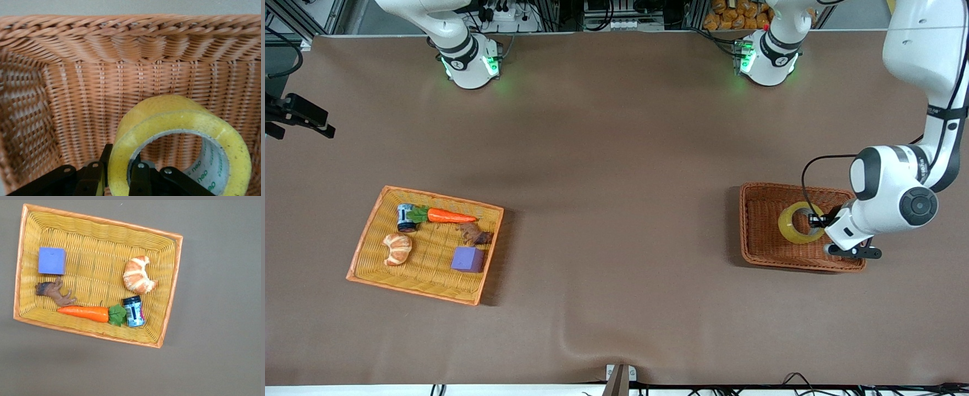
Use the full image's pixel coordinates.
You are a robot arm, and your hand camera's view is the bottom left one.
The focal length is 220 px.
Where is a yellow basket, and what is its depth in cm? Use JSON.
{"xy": [28, 259], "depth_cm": 55.6}
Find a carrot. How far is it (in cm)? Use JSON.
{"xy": [83, 312], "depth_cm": 59.4}
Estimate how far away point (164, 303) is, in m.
0.566
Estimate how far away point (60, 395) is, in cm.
64.5
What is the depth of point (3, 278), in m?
0.603
